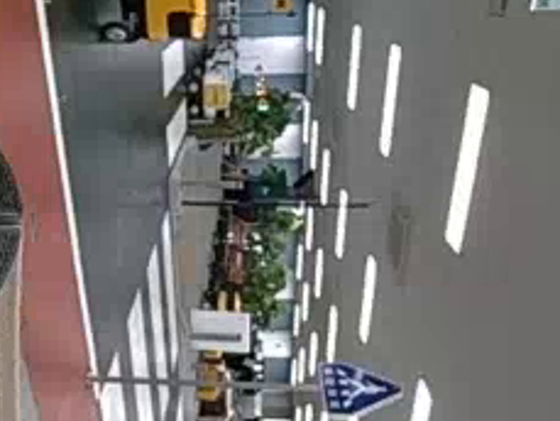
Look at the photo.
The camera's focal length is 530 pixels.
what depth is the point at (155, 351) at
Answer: 5.599 metres, roughly.
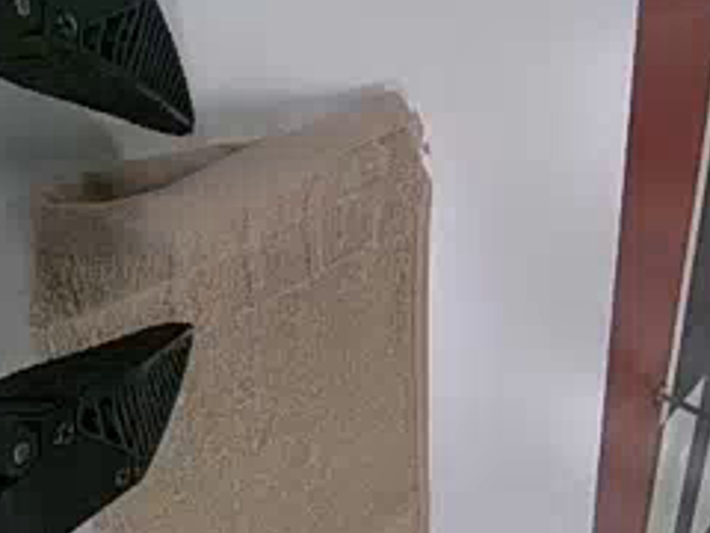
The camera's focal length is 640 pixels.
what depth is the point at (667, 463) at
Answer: 3.754 metres, roughly.
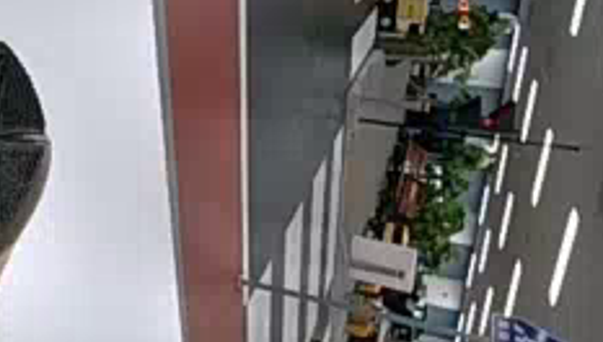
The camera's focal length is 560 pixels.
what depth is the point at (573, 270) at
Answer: 6.622 metres, roughly.
